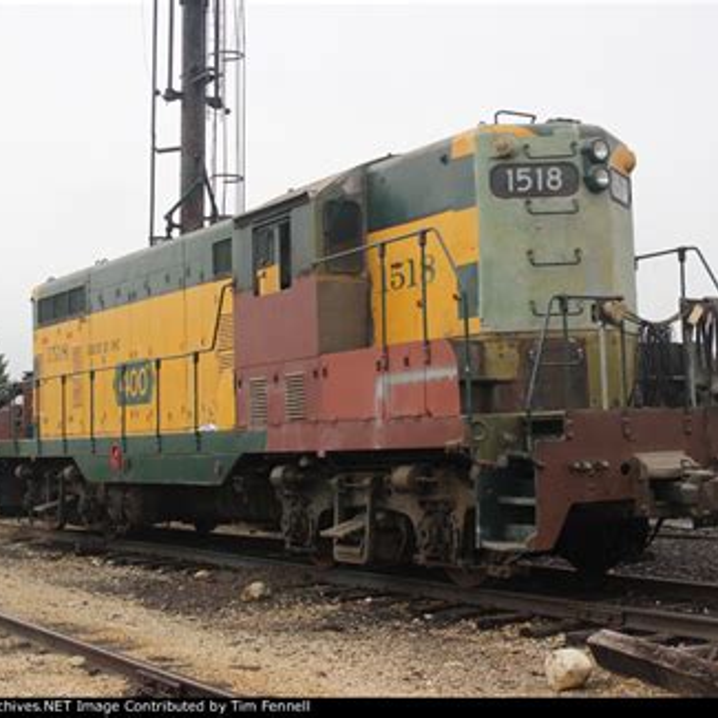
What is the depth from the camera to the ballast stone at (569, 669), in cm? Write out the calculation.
Edges: (544, 666), (595, 666)
Physical size across the line of sight: about 25.4 cm
Size in pixels = 595 - 544 = 51 px
Focal length: about 1070 px
Depth = focal length * physical size / size in pixels = 1070 * 25.4 / 51 = 532.9 cm
